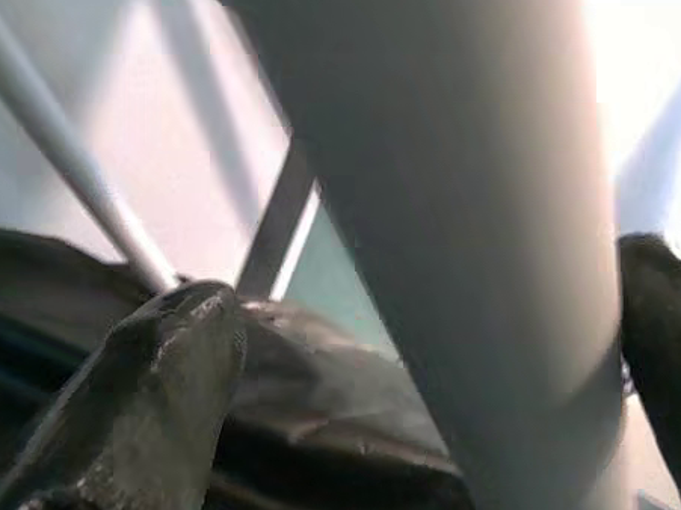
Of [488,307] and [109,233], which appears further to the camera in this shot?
[109,233]

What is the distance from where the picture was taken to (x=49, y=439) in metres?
0.064

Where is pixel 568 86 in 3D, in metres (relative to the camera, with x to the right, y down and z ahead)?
(0.026, -0.019, 0.067)

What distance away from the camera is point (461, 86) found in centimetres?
6.3

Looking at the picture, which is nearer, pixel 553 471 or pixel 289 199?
pixel 553 471

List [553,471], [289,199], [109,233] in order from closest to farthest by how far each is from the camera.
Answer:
[553,471]
[109,233]
[289,199]

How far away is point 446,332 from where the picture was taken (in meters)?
0.079

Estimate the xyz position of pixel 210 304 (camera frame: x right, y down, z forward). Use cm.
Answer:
(-1.9, 0.7, 9.1)

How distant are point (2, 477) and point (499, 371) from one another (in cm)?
5.8

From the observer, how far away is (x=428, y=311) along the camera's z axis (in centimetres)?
7.7

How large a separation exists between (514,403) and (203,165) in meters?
0.678

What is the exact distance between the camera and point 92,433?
0.063 meters

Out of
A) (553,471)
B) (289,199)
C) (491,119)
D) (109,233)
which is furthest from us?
(289,199)

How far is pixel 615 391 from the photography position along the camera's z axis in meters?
0.089

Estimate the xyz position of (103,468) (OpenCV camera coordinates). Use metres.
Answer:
(-0.023, 0.021, 0.061)

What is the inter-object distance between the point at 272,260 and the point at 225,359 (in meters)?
0.729

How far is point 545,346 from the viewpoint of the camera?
79 millimetres

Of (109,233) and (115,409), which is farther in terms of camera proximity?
(109,233)

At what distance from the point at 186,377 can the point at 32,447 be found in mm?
20

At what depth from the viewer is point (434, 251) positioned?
0.072 meters

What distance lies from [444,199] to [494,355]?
0.90 inches

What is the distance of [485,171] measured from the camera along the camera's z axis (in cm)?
6.7
